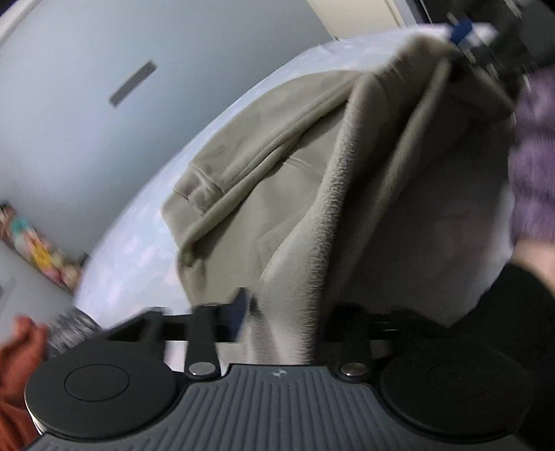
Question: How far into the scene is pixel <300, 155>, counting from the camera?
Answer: roughly 39.2 centimeters

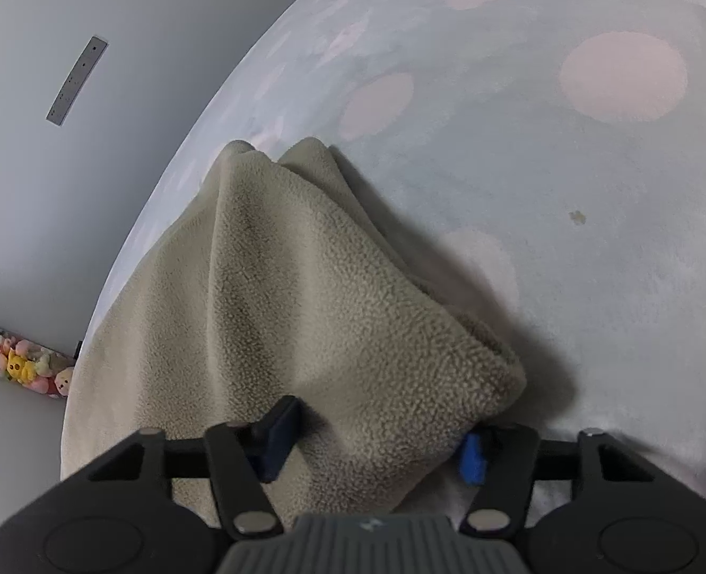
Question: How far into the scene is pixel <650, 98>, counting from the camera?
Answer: roughly 11.7 centimeters

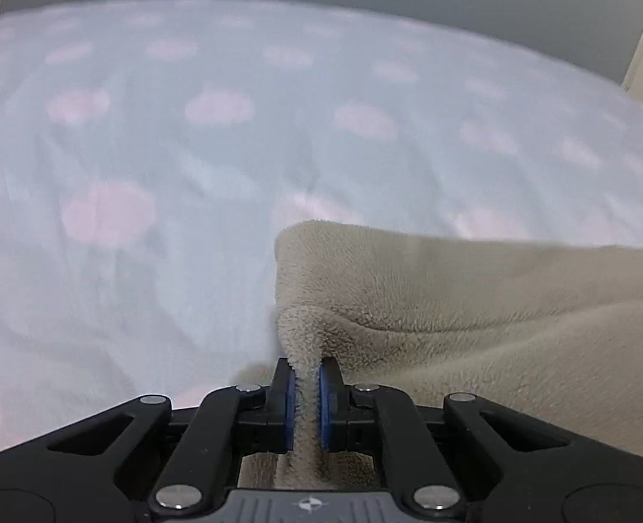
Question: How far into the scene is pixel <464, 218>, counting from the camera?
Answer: roughly 35.4 centimeters

